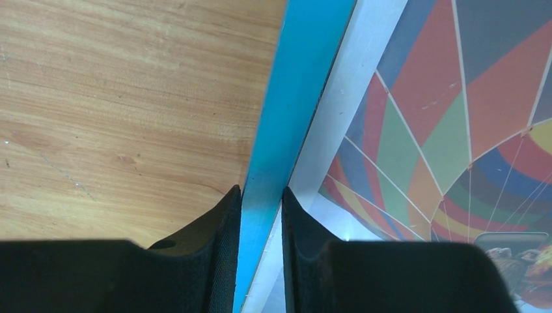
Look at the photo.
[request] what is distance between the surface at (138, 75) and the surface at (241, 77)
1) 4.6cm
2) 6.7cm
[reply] 1) 4.6cm
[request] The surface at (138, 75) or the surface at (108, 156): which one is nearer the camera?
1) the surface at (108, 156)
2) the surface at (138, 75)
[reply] 2) the surface at (138, 75)
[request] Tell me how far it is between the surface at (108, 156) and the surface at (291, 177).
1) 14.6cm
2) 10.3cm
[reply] 2) 10.3cm
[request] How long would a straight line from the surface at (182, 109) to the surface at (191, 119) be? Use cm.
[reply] 0.6cm
